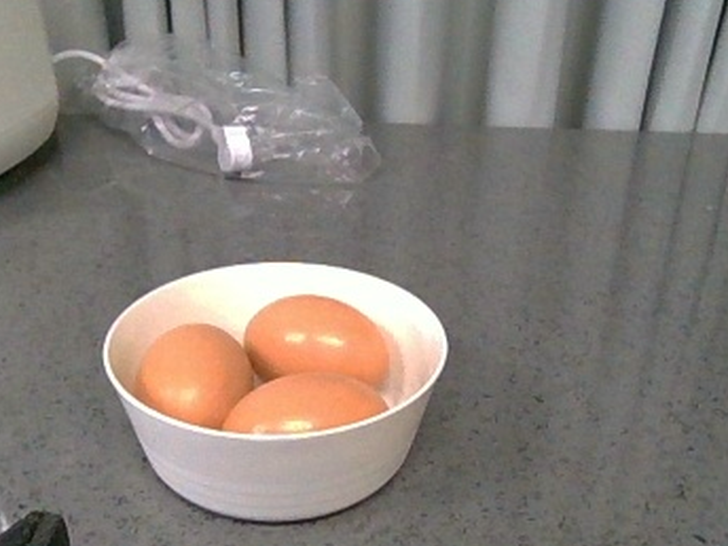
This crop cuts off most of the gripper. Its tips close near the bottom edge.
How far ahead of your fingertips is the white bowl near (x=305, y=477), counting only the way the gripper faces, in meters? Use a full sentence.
Along where the gripper points, the separation between its tips and the white bowl near (x=305, y=477) is 0.129 meters.
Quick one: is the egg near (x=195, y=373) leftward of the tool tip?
yep
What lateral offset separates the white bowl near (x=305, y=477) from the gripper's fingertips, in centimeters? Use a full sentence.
The horizontal offset in the image from the tool tip to the white bowl near (x=305, y=477) is 1.5 centimeters left.
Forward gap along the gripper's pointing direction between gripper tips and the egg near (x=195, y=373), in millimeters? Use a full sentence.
Depth-wise, along the approach, the egg near (x=195, y=373) lies in front of the fingers by 166 millimeters.
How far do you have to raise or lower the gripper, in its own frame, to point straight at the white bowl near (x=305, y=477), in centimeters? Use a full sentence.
The up/down offset of the white bowl near (x=305, y=477) from the tool axis, in gripper coordinates, is 9.3 centimeters down.
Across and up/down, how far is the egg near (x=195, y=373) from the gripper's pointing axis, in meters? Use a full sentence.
To line the gripper up with the egg near (x=195, y=373) in its own frame, it should move 0.053 meters left and 0.079 meters down.
